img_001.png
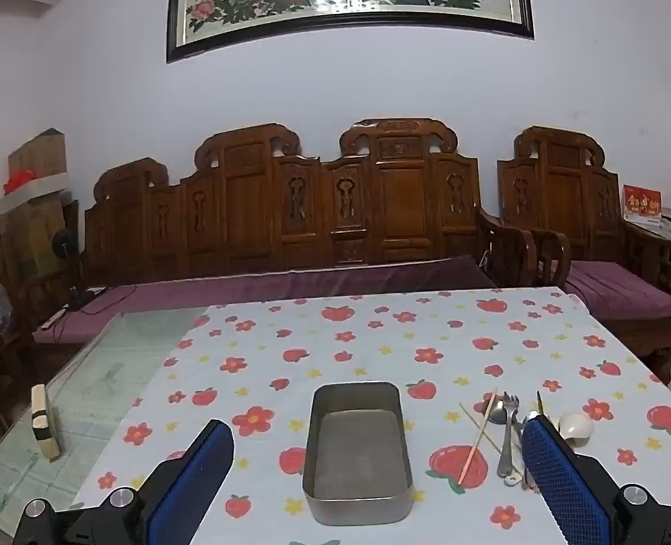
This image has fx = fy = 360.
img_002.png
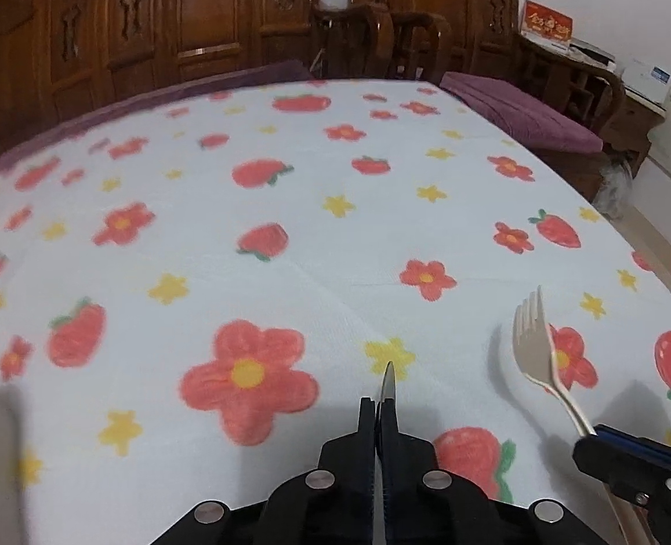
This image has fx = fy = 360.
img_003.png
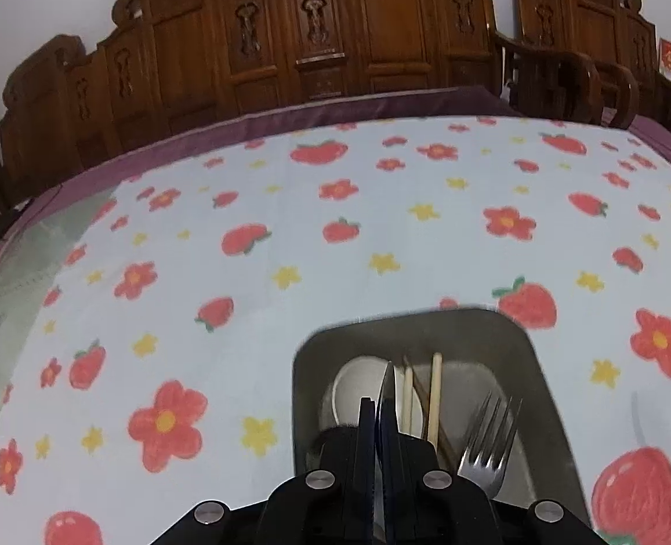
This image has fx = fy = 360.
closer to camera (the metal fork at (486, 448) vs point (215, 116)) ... The metal fork at (486, 448)
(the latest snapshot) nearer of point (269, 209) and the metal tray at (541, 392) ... The metal tray at (541, 392)
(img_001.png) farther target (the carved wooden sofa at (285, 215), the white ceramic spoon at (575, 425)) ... The carved wooden sofa
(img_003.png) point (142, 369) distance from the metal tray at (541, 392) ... 0.281 meters
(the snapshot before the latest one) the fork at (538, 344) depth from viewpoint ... 0.132 meters
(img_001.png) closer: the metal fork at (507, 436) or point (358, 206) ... The metal fork at (507, 436)
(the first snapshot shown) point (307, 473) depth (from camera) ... 0.362 meters
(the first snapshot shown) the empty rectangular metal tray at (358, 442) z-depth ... 0.454 meters
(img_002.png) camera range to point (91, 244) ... 0.240 meters
